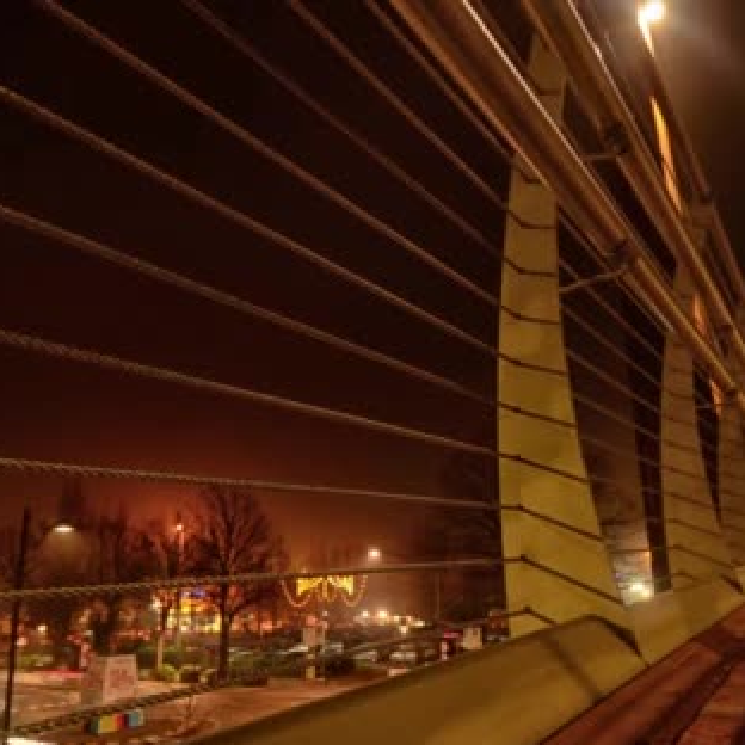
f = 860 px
<question>i need the depth for the bridge support beam @ (x=545, y=419)
A: 1.94 m B: 0.97 m</question>
<answer>A</answer>
<question>How long is it, the bridge support beam @ (x=545, y=419)?
A: 1.32 m B: 1.91 m C: 2.77 m D: 4.02 m</question>
<answer>A</answer>
